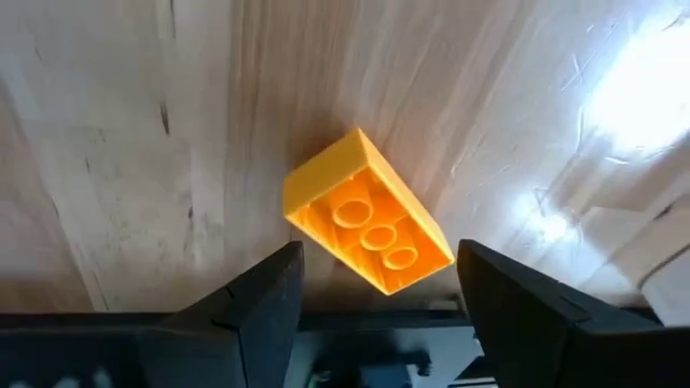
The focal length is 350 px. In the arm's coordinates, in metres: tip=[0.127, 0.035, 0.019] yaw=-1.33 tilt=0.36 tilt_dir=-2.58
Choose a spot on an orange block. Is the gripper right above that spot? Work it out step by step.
Orange block: pixel (350, 204)
Where the gripper would land: (377, 225)
Error right in the image ≈ -0.008 m
Error up in the image ≈ 0.009 m
Image right, in the arm's axes = (cos(yaw), sin(yaw)) = (cos(-1.33), sin(-1.33)) = (0.238, -0.971)
Image up, in the arm's axes = (-sin(yaw), cos(yaw)) = (0.971, 0.238)
Move = error right * image right + error up * image up = -0.008 * (0.238, -0.971) + 0.009 * (0.971, 0.238) = (0.007, 0.010) m
New position = tip + move = (0.127, 0.035) + (0.007, 0.010) = (0.134, 0.045) m
Distance to move = sqrt(0.007^2 + 0.010^2) = 0.012 m
Lined up (within 0.02 m)? 0.012 < 0.02, so yes
